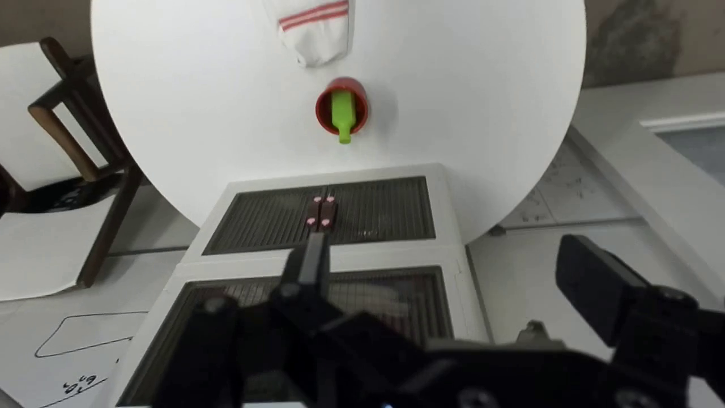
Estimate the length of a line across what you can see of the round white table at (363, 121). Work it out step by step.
Actual size: about 88.8 cm
Endpoints: (114, 121), (569, 121)
Size in pixels = 569 - 114 = 455 px
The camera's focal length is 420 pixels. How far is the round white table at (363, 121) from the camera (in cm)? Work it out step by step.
Distance = focal length * actual size / size in pixels = 420 * 88.8 / 455 = 82.0 cm
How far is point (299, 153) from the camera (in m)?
0.852
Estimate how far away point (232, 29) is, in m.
0.726
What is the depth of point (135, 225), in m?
1.492
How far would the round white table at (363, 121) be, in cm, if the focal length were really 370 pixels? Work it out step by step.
Distance = focal length * actual size / size in pixels = 370 * 88.8 / 455 = 72.2 cm
